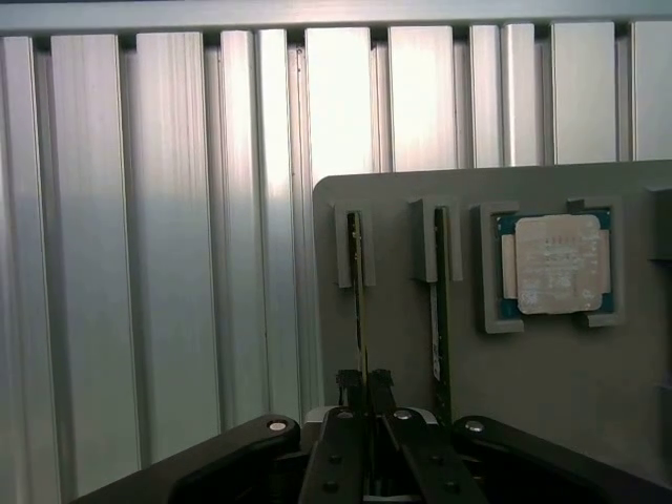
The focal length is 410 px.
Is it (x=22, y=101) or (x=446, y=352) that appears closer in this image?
(x=446, y=352)

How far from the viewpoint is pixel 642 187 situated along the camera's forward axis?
194 millimetres

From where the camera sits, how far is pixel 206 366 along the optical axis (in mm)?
198

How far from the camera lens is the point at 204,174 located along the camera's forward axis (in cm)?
19.6

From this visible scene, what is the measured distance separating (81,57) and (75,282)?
107 mm

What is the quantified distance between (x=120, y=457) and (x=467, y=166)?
21.9 centimetres

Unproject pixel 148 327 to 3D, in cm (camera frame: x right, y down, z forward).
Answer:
(-8.9, 3.3, 19.7)

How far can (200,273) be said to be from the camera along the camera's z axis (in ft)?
0.65

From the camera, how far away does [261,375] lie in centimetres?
19.8

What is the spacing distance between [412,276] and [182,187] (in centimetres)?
11.6

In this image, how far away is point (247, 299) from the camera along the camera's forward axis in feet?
0.65

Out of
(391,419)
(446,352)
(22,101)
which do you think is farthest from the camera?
(22,101)

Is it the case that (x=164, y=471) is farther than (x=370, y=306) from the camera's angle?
No

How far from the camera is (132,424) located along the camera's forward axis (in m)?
0.20

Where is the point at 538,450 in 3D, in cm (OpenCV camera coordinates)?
(4.4, 4.2, 8.8)

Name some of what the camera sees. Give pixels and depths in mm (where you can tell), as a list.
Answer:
- ram (360,305)
- grey holder (399,188): 192 mm
- square silver processor (552,263): 180 mm

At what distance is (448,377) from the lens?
17.0cm

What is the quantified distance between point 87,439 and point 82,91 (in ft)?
0.55
